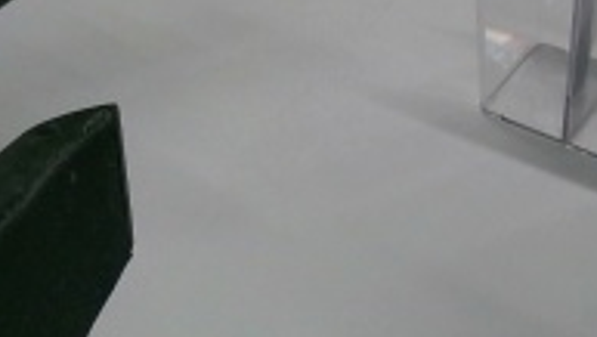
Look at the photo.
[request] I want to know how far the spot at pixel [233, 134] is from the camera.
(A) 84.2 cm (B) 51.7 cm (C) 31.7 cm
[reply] C
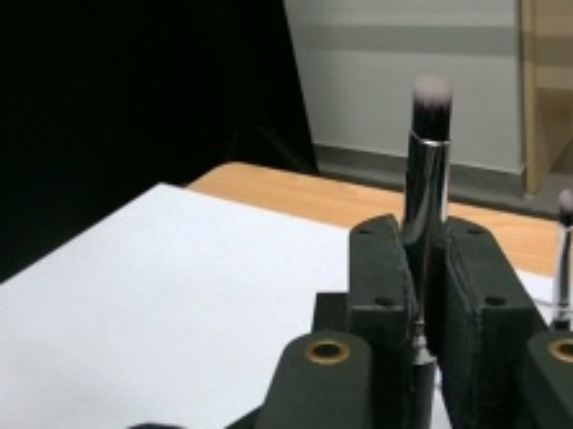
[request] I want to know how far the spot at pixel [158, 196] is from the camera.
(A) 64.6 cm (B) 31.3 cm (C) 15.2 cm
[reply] A
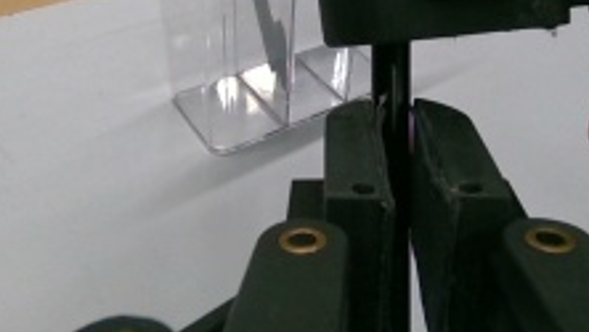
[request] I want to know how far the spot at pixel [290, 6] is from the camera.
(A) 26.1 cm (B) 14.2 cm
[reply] A
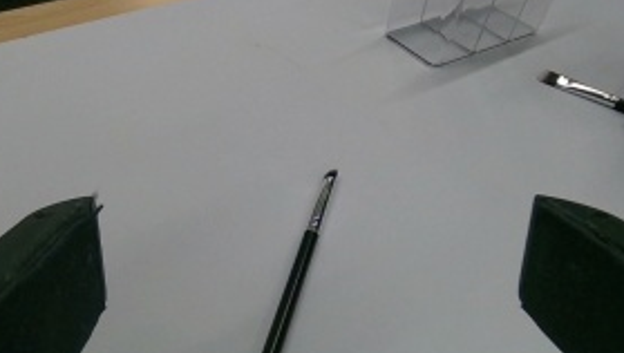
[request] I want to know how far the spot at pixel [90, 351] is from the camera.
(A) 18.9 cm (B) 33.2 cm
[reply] A
